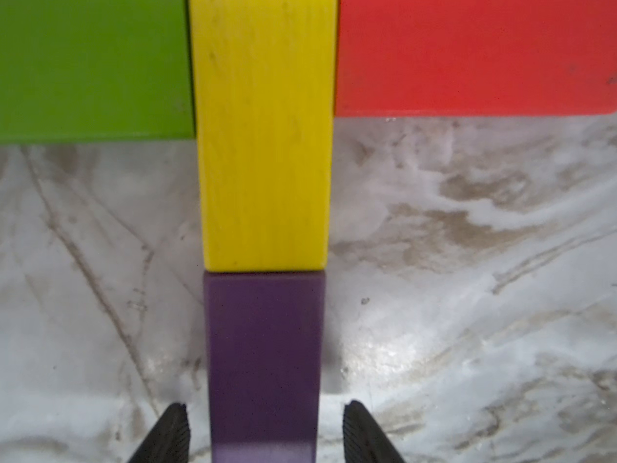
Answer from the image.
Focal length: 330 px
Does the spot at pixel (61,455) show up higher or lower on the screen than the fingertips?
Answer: lower
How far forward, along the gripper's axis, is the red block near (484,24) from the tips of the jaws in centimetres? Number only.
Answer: 1.2
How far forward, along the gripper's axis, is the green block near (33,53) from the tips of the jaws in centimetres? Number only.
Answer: 1.0
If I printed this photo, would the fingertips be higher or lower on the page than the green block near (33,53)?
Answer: lower
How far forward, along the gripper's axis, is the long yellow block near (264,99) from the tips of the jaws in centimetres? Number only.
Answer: 0.9
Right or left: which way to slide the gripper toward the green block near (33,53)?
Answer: left
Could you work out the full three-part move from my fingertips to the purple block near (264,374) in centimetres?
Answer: 0.1 left, 1.9 up, 0.2 back
